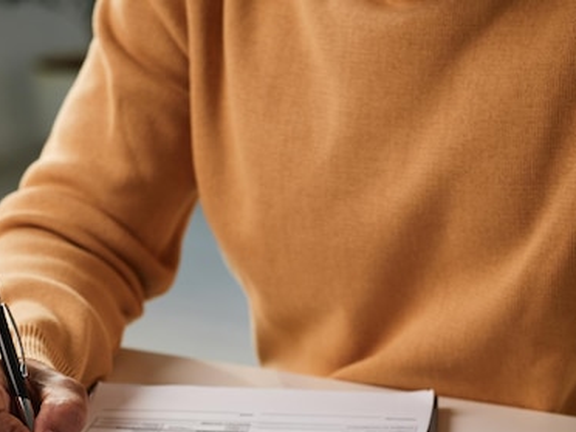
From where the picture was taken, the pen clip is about 1.4 m away.
